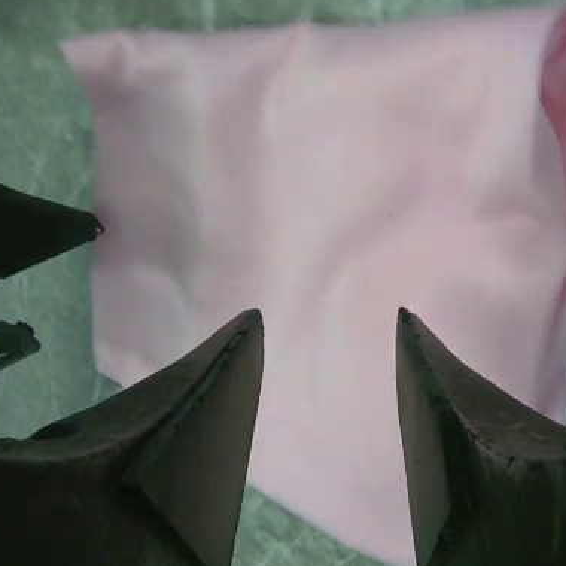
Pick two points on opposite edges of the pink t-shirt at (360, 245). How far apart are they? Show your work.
Actual span ≈ 20.5 cm
Opposite edges: (348, 27), (378, 557)
Apparent span = √((378 - 348)² + (557 - 27)²) = 531 px
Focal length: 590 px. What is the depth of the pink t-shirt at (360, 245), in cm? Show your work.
Distance from the camera = focal length × actual span / apparent span = 590 × 20.5 / 531 = 22.8 cm
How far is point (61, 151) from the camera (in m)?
0.392
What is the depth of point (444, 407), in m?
0.085
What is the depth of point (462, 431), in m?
0.074
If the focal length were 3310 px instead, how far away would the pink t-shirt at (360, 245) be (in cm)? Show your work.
Distance from the camera = focal length × actual span / apparent span = 3310 × 20.5 / 531 = 127.8 cm
